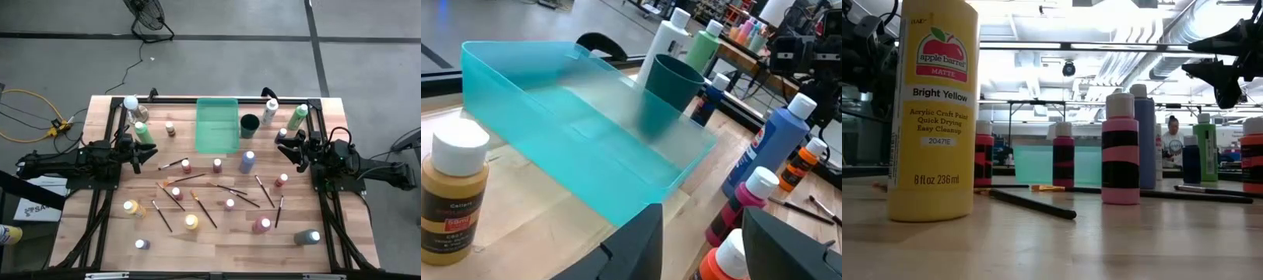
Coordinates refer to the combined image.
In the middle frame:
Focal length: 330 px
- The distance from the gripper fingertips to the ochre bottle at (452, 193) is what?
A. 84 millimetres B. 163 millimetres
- B
